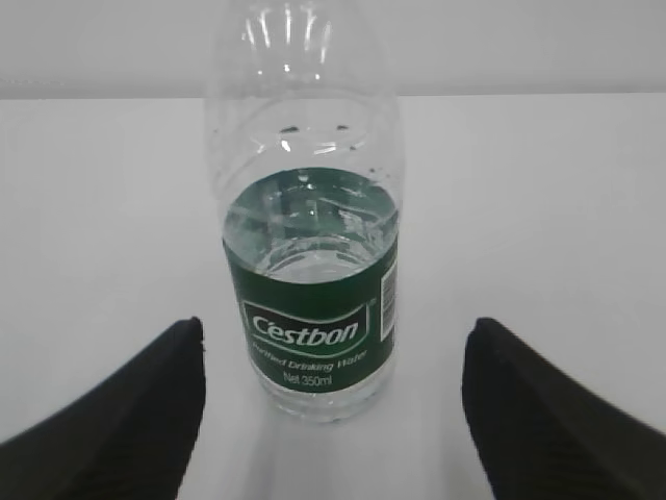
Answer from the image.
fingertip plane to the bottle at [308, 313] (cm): 3.0
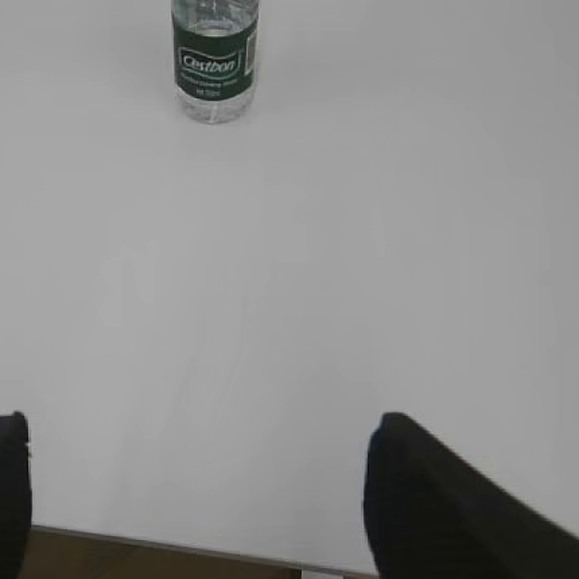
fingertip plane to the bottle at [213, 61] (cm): 36.1
